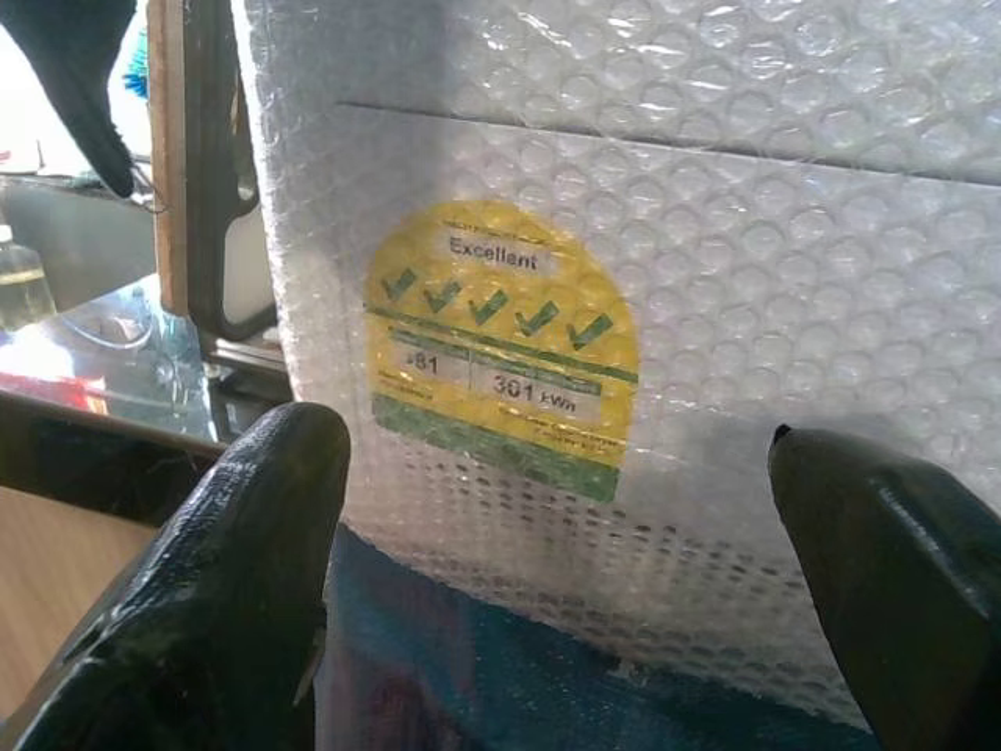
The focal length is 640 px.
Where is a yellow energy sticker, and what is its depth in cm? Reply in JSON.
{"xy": [501, 352], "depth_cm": 17.9}
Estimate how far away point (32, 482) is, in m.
0.49
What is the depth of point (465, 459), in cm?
20.9
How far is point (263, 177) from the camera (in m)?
0.18
